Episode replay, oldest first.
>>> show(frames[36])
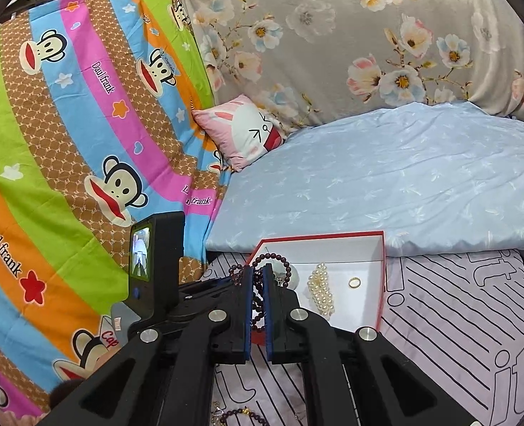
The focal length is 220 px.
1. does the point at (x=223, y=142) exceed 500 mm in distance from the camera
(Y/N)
Y
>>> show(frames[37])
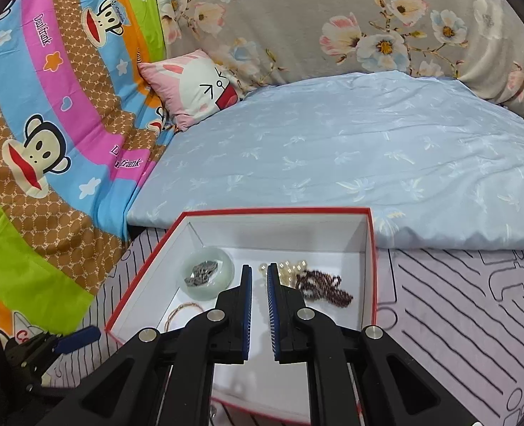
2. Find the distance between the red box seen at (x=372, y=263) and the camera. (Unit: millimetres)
approximately 149 mm
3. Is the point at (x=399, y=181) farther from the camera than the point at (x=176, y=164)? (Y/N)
N
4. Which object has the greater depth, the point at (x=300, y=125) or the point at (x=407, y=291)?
the point at (x=300, y=125)
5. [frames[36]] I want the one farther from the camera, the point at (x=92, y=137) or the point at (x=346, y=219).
the point at (x=92, y=137)
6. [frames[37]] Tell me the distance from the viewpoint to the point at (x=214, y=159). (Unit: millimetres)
approximately 445 mm
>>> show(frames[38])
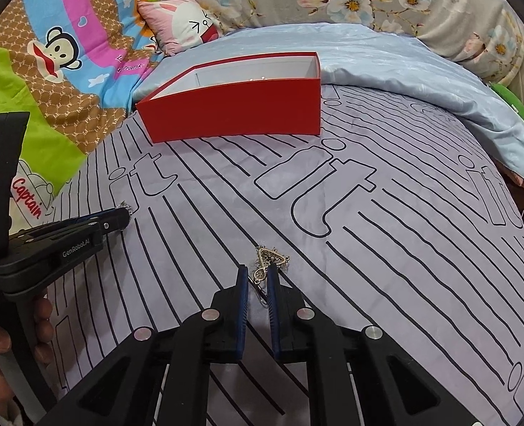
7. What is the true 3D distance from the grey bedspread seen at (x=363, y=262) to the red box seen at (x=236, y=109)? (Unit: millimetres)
approximately 194 mm
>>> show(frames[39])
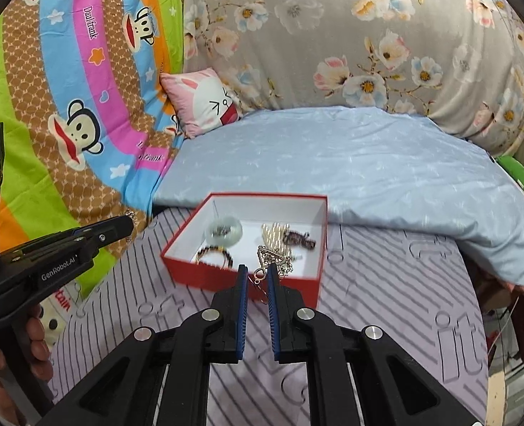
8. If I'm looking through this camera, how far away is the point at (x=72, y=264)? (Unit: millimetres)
approximately 86 mm
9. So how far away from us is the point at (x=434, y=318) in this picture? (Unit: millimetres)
approximately 204 mm
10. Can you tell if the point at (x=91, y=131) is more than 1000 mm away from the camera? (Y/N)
N
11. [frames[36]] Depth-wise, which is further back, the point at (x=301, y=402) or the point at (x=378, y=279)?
the point at (x=378, y=279)
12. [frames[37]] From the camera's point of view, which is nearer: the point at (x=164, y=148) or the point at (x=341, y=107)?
the point at (x=341, y=107)
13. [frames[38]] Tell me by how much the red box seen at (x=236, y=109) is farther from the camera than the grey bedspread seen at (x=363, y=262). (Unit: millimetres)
approximately 87 mm
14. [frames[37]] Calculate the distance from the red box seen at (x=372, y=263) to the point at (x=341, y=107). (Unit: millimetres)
approximately 513 mm
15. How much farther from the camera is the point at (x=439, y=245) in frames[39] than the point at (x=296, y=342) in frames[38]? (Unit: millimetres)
245 mm
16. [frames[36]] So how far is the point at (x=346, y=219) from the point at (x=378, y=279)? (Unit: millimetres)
approximately 145 mm
